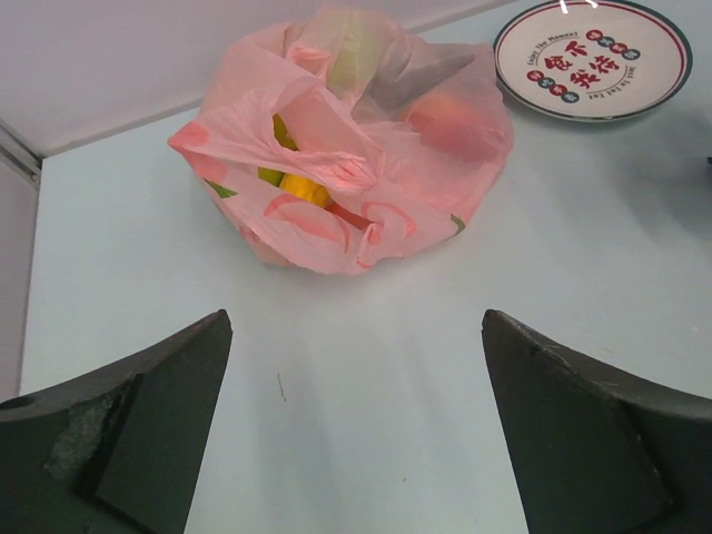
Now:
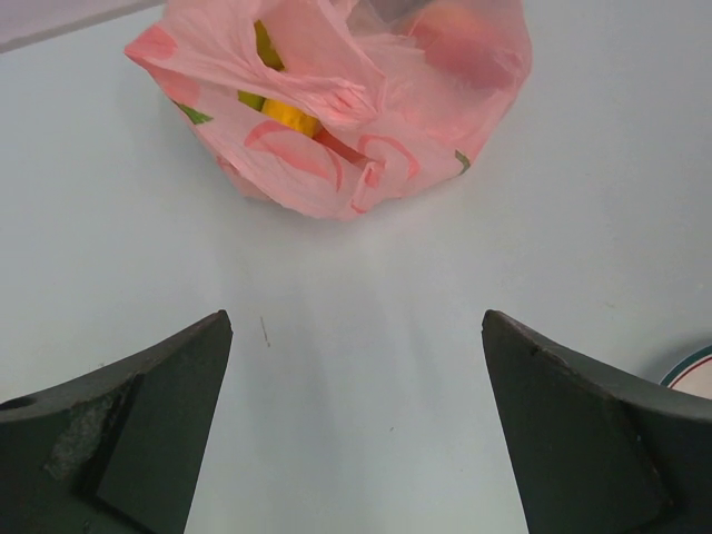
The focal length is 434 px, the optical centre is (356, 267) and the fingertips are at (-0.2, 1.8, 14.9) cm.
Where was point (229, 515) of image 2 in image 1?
out of view
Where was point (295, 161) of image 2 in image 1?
[307, 227]
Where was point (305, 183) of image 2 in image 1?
[316, 245]
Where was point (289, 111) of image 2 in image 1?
[303, 187]
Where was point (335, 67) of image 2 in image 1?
[340, 146]
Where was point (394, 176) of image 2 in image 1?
[393, 234]
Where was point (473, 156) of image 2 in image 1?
[467, 218]
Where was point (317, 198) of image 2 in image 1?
[327, 257]
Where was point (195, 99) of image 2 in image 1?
[223, 177]
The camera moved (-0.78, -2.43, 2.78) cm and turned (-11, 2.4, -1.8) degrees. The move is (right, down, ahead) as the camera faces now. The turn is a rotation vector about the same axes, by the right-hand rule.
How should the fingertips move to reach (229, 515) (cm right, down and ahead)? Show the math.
Same point in image 1: out of view, so can't triangulate
Depth by eye ≈ 30.3 cm
Right of the camera ≈ -9.0 cm
Down from the camera ≈ 17.6 cm
From the fingertips = (right, down, depth) - fingertips = (-9.0, 17.6, 30.3) - (-0.2, 1.8, 14.9) = (-8.8, 15.8, 15.4) cm
Between the fingers? no
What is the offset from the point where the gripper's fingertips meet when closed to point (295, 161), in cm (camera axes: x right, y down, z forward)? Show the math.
Same point in image 1: (307, 227)
Lens distortion: small
Without the rotation = (307, 227) rotated by (11, -2.4, 1.8) degrees = (289, 138)
Shift in y = 138 - 161 = -23 px
Pixels from centre = 138 - 267 = -129 px
Depth = (focal length × move down - pixels from centre × move ahead) / shift = (434 × (-2.43) - (-129) × 2.78) / (-23) = (-1054.62 - (-358.62)) / (-23) = -696 / (-23) = 30.3 cm
Right of the camera = (x - centre x) × depth / focal length = (295 - 356) × 30.3 / 434 = -4.3 cm
Down from the camera = (y - centre y) × depth / focal length = (161 - 267) × 30.3 / 434 = -7.4 cm
From the fingertips = (right, down, depth) - fingertips = (-4.3, -7.4, 30.3) - (-0.2, 1.8, 14.9) = (-4.1, -9.2, 15.4) cm
Between the fingers? no
